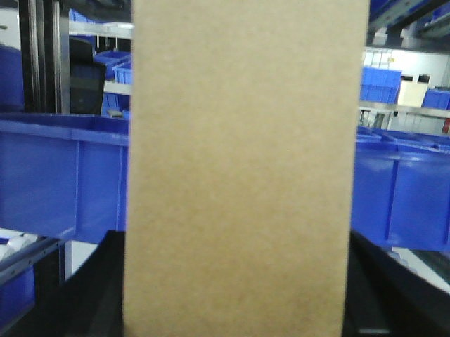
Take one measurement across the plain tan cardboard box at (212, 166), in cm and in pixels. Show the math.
Physical size ≈ 5.1 cm
Opposite edges: (129, 164), (353, 172)
Size in the image = √((353 - 129)² + (172 - 164)²) = 224 px
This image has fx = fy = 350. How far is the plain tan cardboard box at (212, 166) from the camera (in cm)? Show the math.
Distance from the camera = focal length · physical size / size in the image = 350 · 5.1 / 224 = 8.0 cm
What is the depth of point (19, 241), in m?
0.507
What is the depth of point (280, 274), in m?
0.080
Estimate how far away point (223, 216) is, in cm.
7.9
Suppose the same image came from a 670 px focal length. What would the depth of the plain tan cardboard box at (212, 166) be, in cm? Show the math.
Distance from the camera = focal length · physical size / size in the image = 670 · 5.1 / 224 = 15.3 cm
